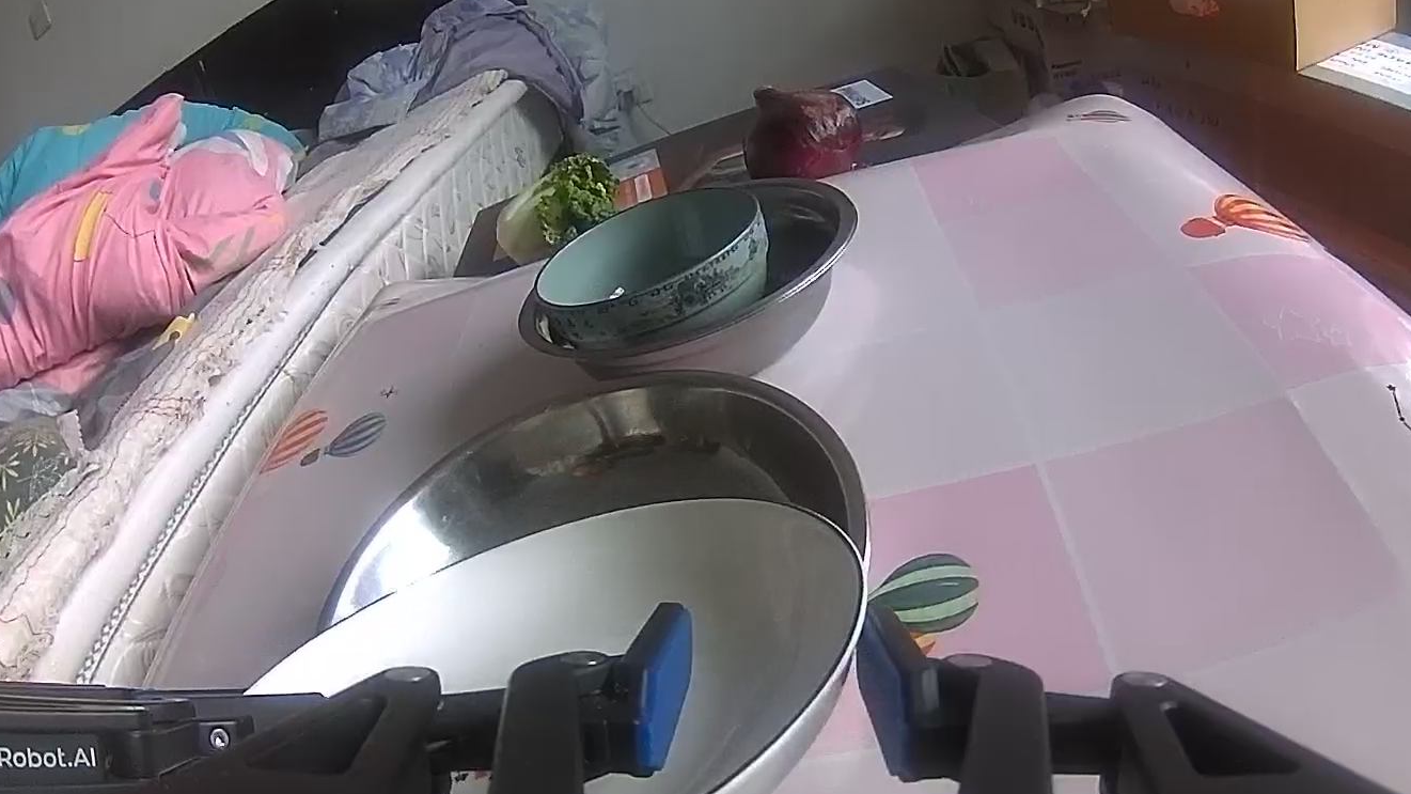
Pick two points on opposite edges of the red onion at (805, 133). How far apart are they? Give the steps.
Actual size ≈ 9.0 cm
Edge pixels: (750, 133), (861, 133)
Size in pixels = 861 - 750 = 111 px
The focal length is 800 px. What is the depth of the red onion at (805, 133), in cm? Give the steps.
Distance from the camera = focal length · actual size / size in pixels = 800 · 9.0 / 111 = 64.9 cm
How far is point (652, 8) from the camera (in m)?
1.67
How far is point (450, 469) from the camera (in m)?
0.30
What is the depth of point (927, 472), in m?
0.28
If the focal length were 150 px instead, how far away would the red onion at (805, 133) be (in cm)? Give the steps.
Distance from the camera = focal length · actual size / size in pixels = 150 · 9.0 / 111 = 12.2 cm
